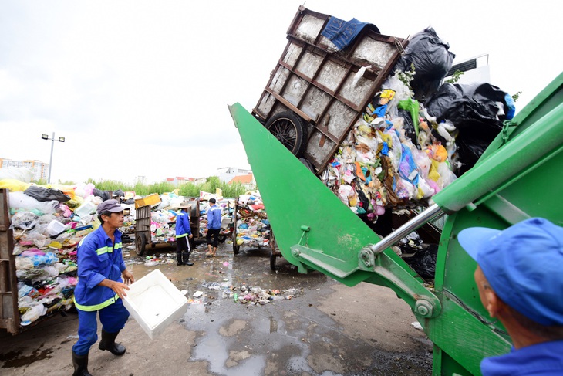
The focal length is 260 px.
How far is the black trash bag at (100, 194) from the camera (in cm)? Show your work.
Opposite edges: (92, 192), (110, 198)
Actual size ≈ 37.5 cm
Apparent size = √((110 - 92)² + (198 - 192)²) = 19 px
Depth = focal length × actual size / apparent size = 260 × 37.5 / 19 = 513.2 cm
